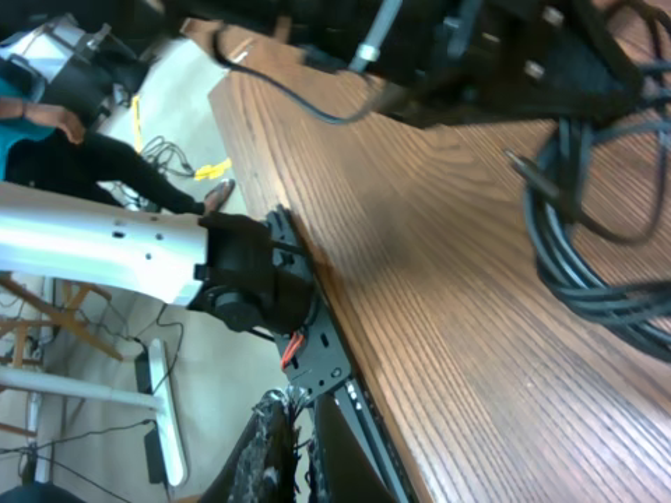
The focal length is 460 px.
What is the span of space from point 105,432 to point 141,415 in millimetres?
287

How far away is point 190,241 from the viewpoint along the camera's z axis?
351 mm

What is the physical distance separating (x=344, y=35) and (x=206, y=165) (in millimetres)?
2251

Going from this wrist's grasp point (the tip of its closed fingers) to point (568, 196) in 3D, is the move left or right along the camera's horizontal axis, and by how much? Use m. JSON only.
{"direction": "right", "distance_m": 0.106}

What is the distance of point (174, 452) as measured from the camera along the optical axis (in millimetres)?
1702

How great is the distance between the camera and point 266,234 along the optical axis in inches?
15.69

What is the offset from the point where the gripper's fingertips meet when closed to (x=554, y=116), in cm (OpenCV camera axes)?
(9.3, -8.9, 9.1)

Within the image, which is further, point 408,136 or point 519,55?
point 408,136

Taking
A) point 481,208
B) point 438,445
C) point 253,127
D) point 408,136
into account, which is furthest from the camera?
point 253,127

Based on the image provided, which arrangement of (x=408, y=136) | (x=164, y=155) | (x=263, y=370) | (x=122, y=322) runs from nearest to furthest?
(x=408, y=136), (x=263, y=370), (x=122, y=322), (x=164, y=155)

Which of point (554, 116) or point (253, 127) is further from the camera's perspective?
point (253, 127)

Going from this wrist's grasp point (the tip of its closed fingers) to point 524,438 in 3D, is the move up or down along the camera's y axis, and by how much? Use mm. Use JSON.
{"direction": "down", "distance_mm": 103}

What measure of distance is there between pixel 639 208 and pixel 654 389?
13.4cm

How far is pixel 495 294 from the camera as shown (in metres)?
0.394

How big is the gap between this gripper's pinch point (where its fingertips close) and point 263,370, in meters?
1.594

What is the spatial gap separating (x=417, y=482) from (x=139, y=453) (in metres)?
1.850

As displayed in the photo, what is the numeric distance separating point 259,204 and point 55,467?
7.707 feet

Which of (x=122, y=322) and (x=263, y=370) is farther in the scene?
(x=122, y=322)

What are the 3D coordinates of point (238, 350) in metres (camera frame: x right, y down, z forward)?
(-0.376, 0.379, 1.729)

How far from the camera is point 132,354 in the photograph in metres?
2.102

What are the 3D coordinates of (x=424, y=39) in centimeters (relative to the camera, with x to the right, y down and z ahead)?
(3.2, -7.7, 16.6)

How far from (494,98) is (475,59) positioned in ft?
0.062

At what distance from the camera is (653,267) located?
337 millimetres

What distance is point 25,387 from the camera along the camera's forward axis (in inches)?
55.59

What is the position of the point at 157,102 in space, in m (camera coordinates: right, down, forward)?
(-1.206, -1.007, 2.984)

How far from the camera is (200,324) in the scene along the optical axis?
1.916m

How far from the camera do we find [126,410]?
201.4 cm
